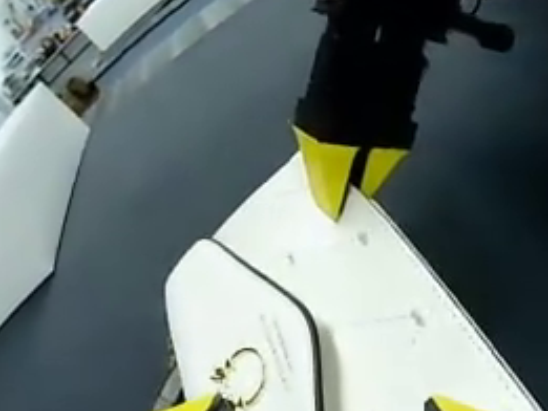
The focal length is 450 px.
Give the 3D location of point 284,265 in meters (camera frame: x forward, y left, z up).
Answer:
(0.214, -0.005, -0.029)

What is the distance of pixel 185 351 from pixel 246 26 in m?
0.546

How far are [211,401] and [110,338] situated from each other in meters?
0.287

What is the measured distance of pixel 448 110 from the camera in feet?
0.941

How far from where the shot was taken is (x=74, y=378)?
1.181ft

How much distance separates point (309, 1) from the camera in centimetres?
56.3

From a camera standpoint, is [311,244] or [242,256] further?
[242,256]

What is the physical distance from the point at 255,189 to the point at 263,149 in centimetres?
4.7

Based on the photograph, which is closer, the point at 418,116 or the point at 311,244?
the point at 311,244

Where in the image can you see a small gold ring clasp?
(242, 376)

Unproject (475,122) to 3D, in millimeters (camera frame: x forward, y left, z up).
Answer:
(266, -130, 57)

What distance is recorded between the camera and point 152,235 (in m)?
0.415

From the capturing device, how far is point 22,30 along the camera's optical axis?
463.3 cm

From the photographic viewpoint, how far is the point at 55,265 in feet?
1.754

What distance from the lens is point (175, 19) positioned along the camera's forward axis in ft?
3.495

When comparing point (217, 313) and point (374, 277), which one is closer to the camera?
point (374, 277)

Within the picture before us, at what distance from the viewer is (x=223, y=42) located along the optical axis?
65.1 cm

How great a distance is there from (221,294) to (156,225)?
0.221 metres
